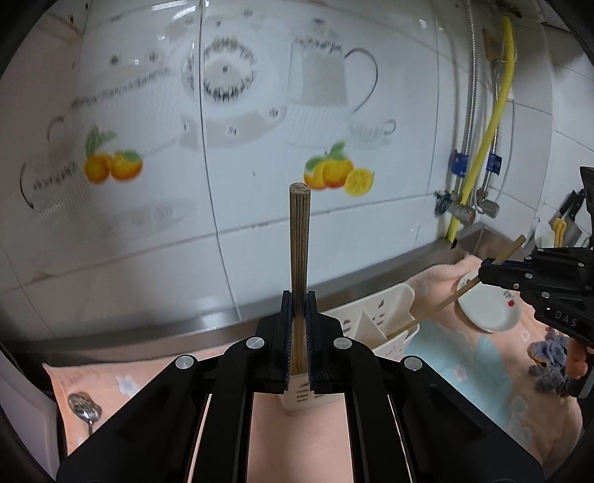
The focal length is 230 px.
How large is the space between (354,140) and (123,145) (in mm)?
240

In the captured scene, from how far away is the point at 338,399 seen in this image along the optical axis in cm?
26.4

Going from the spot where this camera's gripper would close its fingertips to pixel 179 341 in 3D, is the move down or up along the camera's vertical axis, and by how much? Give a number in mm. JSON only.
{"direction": "down", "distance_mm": 92}

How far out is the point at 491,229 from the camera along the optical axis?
1.526 feet

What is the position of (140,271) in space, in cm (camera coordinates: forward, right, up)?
(20.7, -17.5, -3.4)

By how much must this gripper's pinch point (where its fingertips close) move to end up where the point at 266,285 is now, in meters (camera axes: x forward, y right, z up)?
(0.158, -0.042, -0.024)

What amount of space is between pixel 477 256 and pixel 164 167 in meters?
0.732

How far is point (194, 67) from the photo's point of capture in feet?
0.459

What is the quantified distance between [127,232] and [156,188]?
2.27 inches

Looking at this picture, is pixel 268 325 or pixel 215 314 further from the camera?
pixel 215 314

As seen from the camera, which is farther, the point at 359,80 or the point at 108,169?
the point at 359,80

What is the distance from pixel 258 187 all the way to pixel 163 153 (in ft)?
0.329

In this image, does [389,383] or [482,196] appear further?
[482,196]

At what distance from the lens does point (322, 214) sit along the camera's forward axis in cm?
27.2

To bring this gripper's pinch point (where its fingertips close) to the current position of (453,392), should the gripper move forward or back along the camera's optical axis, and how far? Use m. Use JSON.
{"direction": "back", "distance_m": 0.084}

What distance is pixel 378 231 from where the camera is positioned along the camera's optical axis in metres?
0.328

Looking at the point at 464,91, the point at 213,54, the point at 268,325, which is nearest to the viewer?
the point at 268,325

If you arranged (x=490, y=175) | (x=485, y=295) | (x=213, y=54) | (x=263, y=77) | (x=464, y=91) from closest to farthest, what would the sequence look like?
(x=213, y=54)
(x=263, y=77)
(x=464, y=91)
(x=490, y=175)
(x=485, y=295)

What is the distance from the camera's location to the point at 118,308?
0.692ft

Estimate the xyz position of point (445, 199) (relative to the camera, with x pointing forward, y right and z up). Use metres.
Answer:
(0.352, 0.267, 0.074)

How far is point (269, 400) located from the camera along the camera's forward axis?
0.267 meters

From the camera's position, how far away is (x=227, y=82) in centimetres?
16.0

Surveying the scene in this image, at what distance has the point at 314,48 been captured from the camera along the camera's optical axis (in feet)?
0.553

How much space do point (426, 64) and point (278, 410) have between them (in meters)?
0.536

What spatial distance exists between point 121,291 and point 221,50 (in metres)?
0.275

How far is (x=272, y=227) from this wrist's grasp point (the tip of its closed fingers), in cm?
13.5

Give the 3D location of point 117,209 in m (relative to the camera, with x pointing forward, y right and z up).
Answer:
(0.168, -0.175, 0.030)
